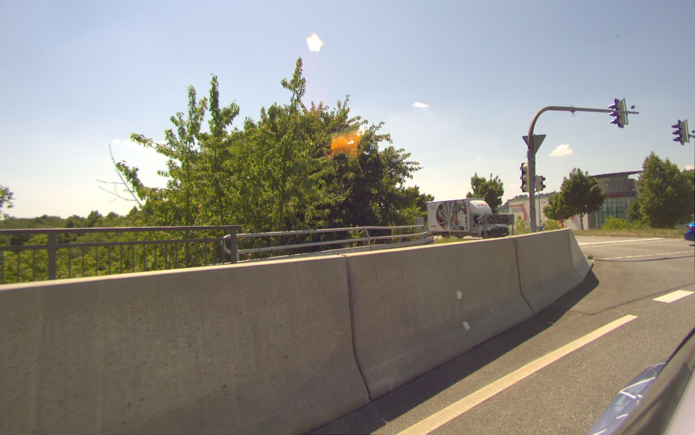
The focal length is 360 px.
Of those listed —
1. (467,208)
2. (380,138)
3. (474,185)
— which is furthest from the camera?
(474,185)

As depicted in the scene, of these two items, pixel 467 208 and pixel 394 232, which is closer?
pixel 394 232

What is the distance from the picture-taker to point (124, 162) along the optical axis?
23.6 feet

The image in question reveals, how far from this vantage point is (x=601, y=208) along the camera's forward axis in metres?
46.2

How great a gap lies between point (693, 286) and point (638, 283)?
0.87 meters

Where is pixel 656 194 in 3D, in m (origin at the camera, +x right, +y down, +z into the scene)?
(33.52, -1.90, 38.45)

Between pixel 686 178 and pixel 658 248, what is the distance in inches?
1266

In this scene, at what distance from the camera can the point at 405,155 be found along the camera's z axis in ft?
47.8

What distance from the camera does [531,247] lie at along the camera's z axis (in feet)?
19.6

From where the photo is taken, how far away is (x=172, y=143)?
5.96m

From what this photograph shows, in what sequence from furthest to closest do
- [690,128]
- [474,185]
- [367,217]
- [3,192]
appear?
[474,185] > [690,128] > [367,217] > [3,192]

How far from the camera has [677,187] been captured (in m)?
37.4

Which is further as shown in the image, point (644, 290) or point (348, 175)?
point (348, 175)

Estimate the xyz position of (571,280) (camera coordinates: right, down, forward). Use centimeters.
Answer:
(453, 127, 712)

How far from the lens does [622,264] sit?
10147mm

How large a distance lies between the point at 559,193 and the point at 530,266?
2325 inches

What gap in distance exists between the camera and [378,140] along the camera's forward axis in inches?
612

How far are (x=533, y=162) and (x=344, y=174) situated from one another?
23.9ft

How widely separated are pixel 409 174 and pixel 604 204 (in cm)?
4422

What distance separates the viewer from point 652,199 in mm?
38708

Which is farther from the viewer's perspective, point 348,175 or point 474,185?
point 474,185

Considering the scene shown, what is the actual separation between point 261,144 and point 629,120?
59.4 feet

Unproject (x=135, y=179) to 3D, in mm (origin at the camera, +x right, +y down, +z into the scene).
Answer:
(-4286, -675, 7411)
